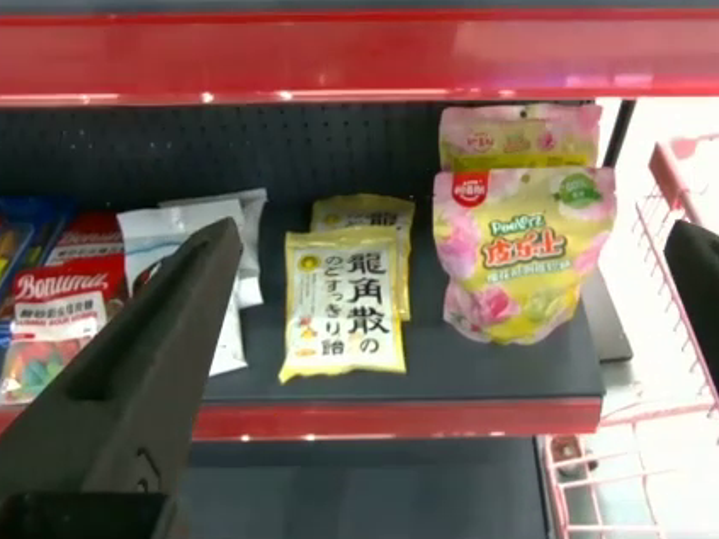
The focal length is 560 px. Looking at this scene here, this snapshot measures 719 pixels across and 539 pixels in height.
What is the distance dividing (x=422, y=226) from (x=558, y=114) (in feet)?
0.733

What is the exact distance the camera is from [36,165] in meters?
0.731

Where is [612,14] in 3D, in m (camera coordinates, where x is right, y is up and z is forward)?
(0.115, 0.116, 0.243)

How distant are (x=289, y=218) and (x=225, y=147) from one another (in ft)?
0.388

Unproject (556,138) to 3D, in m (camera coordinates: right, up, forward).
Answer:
(0.206, 0.136, 0.565)

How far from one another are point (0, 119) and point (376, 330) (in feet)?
1.651

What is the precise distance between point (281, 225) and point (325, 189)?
2.93 inches

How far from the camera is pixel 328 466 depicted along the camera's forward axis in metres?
0.923

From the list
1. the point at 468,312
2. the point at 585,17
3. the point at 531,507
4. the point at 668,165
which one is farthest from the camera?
the point at 531,507

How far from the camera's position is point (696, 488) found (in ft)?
3.234

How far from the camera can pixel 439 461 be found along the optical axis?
2.986ft

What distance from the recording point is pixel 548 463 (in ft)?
2.890

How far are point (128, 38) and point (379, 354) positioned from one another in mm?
402

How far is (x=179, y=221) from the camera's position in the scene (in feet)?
2.215

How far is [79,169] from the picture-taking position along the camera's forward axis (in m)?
0.733

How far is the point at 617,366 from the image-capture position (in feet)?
3.678

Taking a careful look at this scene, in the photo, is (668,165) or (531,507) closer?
(668,165)

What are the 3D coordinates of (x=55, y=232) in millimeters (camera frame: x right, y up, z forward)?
(-386, 48, 746)

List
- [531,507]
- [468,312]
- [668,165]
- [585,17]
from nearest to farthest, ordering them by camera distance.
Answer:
[585,17], [668,165], [468,312], [531,507]

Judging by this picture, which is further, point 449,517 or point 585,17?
point 449,517

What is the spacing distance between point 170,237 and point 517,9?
52.0 cm

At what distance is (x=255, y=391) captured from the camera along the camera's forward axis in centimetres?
59.0
